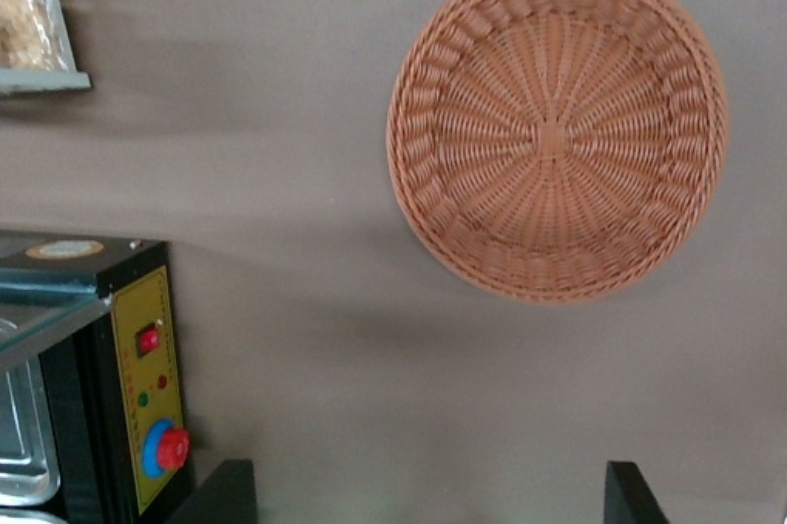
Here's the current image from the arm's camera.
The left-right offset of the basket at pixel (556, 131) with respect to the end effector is nine centimetres right.
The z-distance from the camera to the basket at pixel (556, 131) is fifty-six centimetres.
